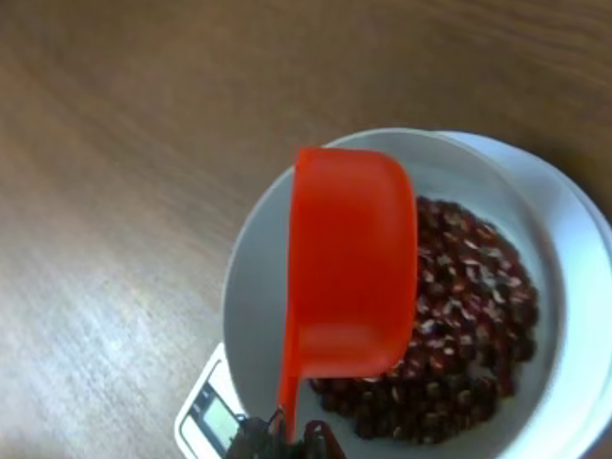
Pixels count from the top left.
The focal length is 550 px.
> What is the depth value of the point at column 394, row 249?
roughly 0.117 m
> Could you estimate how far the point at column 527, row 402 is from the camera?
roughly 0.176 m
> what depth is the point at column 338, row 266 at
roughly 0.114 m
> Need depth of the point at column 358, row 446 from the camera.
roughly 0.197 m
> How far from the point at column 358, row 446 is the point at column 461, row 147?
roughly 0.111 m
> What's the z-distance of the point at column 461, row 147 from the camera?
roughly 0.172 m
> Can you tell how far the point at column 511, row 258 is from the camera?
roughly 0.196 m
